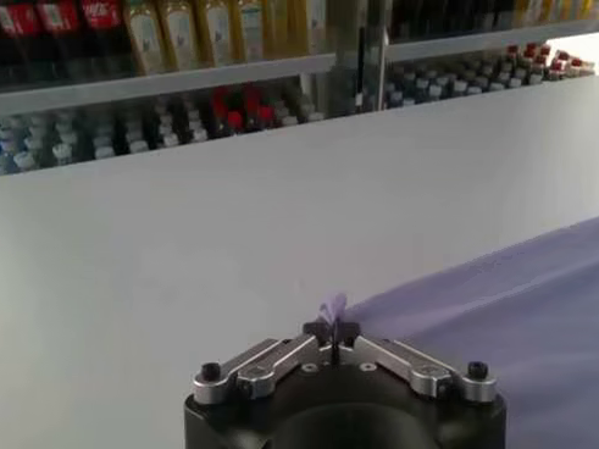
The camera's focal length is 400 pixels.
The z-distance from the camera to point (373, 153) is 391 millimetres.
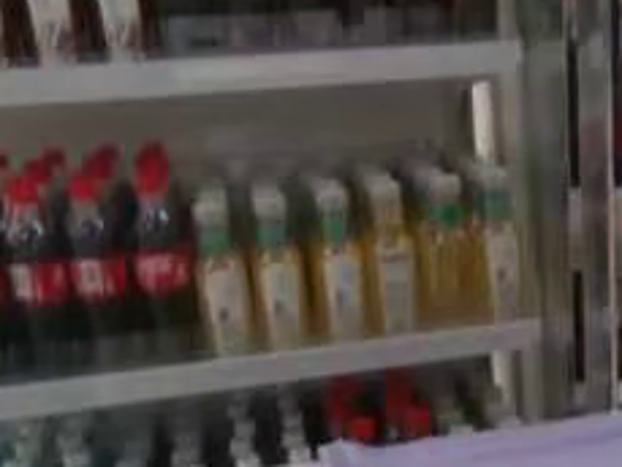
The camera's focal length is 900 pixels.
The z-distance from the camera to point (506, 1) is 1154 millimetres.
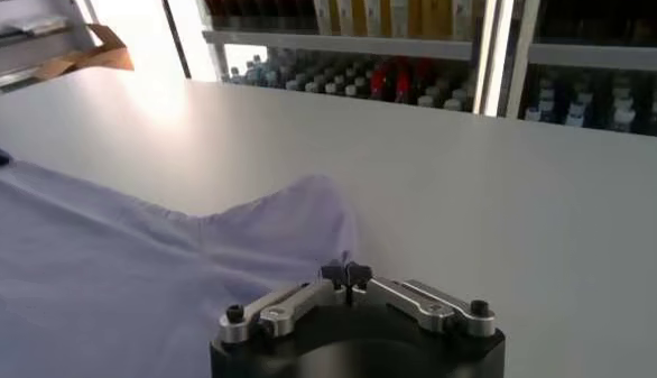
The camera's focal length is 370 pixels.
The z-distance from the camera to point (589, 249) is 222 millimetres.
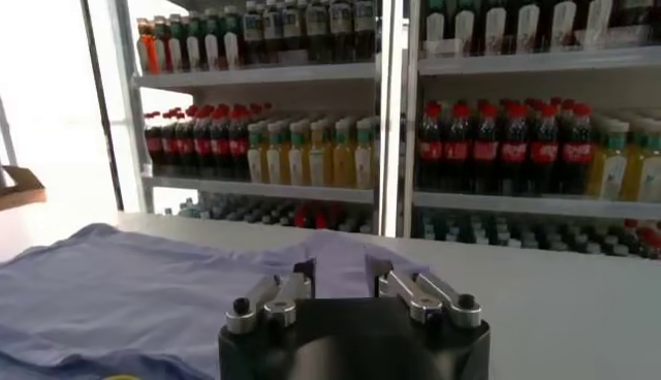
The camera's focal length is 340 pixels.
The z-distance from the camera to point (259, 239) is 491 millimetres.
